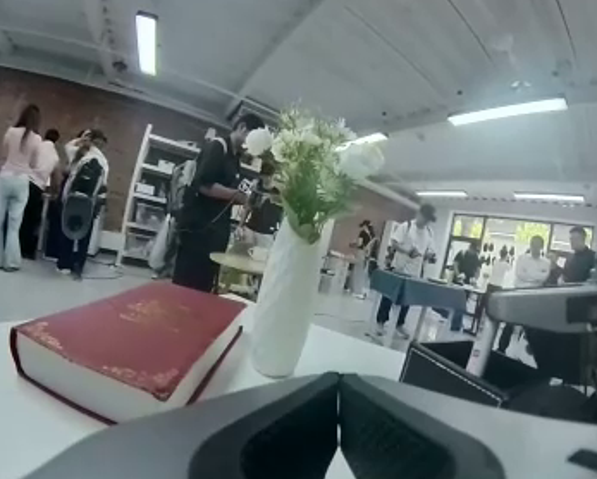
**Question:** How much distance separates the camera from the spot at (387, 54)? No need to be exact.
**Answer:** 2.2 meters

**Question:** The spot at (241, 385) further away than the spot at (107, 197)?
**Answer:** no

**Question:** Tell which is farther away: the spot at (226, 286) or the spot at (424, 440).
**Answer:** the spot at (226, 286)

**Question:** Report the point-to-point distance between the spot at (424, 440) and the spot at (214, 230). No need to be exact.
**Answer:** 1.7 meters

**Question:** the depth at the spot at (338, 90)? No need to be exact.
**Answer:** 3.1 meters

